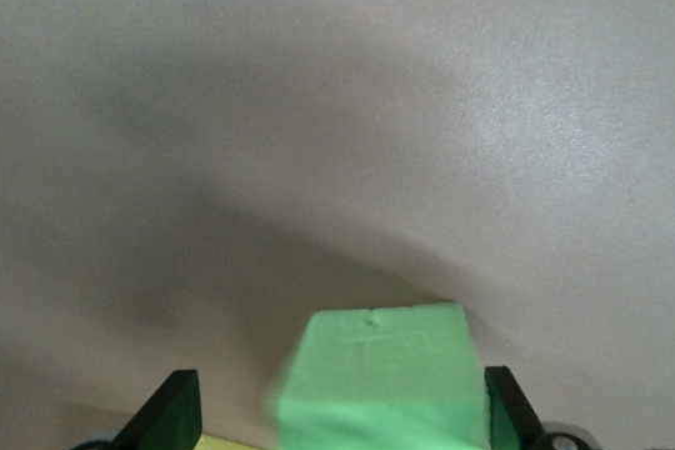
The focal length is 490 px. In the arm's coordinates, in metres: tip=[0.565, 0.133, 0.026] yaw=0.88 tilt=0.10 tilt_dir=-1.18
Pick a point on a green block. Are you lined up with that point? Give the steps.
Green block: pixel (379, 398)
Where the gripper would land: (343, 374)
Offset right in the picture ≈ 0.013 m
Offset up in the picture ≈ 0.012 m, after correcting for the viewing angle (in raw pixels, the point is below the landing spot)
Picture right, in the arm's axes = (cos(yaw), sin(yaw)) = (cos(0.88), sin(0.88)) = (0.637, 0.771)
Picture up, in the arm's axes = (-sin(yaw), cos(yaw)) = (-0.771, 0.637)
Move = offset right × picture right + offset up × picture up = 0.013 × (0.637, 0.771) + 0.012 × (-0.771, 0.637) = (-0.001, 0.018) m
Goal = tip + move = (0.565, 0.133) + (-0.001, 0.018) = (0.564, 0.151) m
Distance to move = √((-0.001)² + 0.018²) = 0.018 m
Lined up (within 0.02 m)? 0.018 < 0.02, so yes
